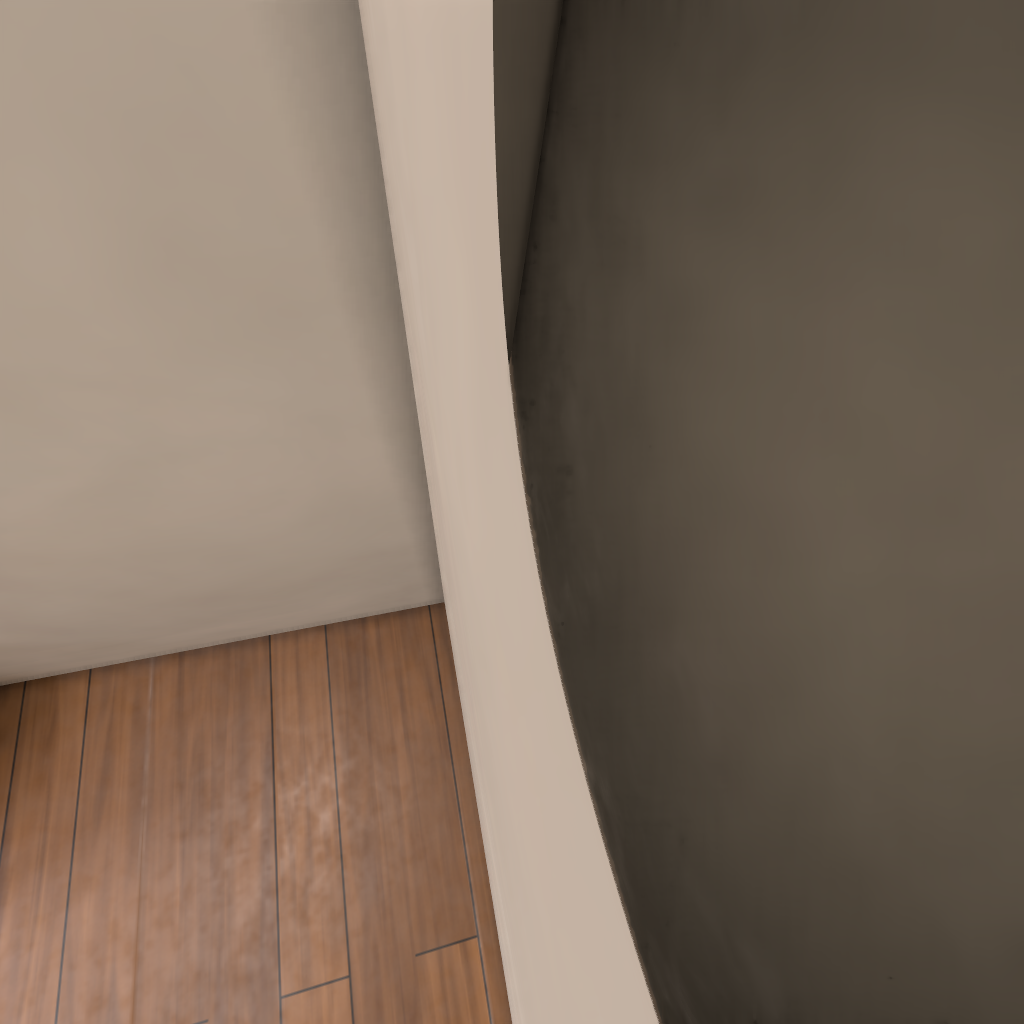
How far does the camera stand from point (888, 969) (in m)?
0.106

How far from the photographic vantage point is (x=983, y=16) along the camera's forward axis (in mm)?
64

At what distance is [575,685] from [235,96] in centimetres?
36.8

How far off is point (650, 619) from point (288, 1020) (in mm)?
1265

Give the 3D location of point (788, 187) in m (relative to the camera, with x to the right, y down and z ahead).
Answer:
(0.058, -0.068, 0.099)

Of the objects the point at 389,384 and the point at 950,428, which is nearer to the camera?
the point at 950,428

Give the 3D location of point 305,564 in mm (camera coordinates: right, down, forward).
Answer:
(-324, 82, 741)

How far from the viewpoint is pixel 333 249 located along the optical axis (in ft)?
0.873

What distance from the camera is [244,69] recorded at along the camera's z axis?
0.617 feet

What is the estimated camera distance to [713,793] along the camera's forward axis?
0.170m

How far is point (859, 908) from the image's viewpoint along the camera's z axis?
0.365 ft

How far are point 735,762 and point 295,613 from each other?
102.5 cm

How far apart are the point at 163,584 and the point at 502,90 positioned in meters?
0.757

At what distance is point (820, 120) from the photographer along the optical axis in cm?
9.0

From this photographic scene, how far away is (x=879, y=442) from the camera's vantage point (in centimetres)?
8.8

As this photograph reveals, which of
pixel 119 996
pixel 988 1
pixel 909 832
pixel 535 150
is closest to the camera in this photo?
pixel 988 1

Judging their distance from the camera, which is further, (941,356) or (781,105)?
(781,105)

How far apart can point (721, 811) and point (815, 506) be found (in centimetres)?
12.3

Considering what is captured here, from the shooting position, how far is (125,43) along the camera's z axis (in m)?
0.174

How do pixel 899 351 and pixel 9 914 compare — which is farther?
pixel 9 914

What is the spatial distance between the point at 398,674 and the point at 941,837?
117.5 cm

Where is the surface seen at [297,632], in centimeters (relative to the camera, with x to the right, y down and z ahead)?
(-53.0, 29.8, 116.8)

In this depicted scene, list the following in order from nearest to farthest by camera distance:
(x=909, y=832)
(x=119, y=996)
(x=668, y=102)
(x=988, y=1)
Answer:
1. (x=988, y=1)
2. (x=909, y=832)
3. (x=668, y=102)
4. (x=119, y=996)
